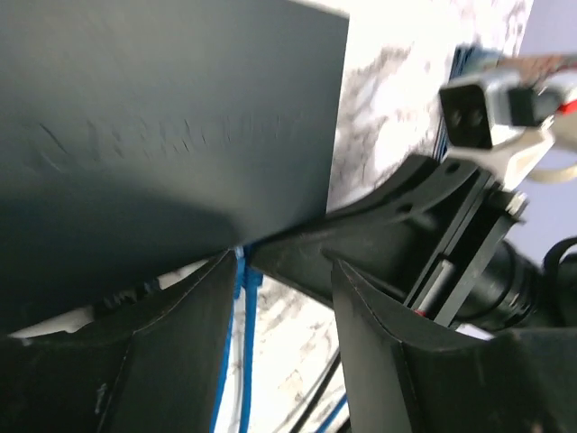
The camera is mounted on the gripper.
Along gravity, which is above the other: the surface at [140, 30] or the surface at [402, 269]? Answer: The surface at [402, 269] is higher.
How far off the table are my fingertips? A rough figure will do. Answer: I'd estimate 4 cm.
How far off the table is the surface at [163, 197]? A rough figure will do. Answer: It's 3 cm up.
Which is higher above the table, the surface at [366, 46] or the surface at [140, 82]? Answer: It's the surface at [140, 82].
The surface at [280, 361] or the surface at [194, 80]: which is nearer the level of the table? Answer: It's the surface at [280, 361].
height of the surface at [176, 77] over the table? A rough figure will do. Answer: It's 3 cm up.
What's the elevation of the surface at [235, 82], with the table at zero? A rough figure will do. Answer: It's 3 cm up.
